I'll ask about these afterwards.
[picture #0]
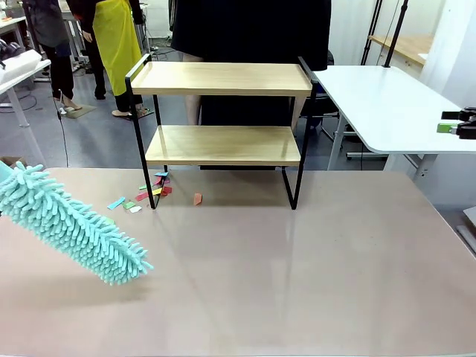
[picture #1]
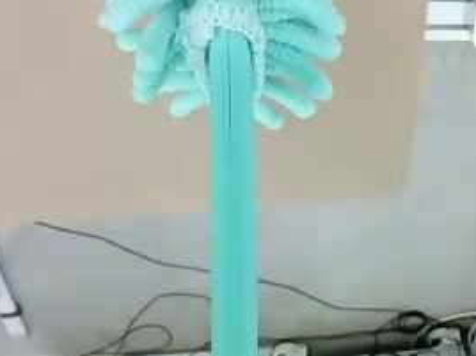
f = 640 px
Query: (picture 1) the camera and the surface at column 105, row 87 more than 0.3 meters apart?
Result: Yes
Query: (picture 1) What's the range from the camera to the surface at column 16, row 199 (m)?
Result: 0.536 meters
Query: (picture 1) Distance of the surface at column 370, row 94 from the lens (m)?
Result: 0.496 meters
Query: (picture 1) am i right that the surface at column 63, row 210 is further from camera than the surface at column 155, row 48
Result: Yes
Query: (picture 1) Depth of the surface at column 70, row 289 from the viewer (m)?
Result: 1.802 meters
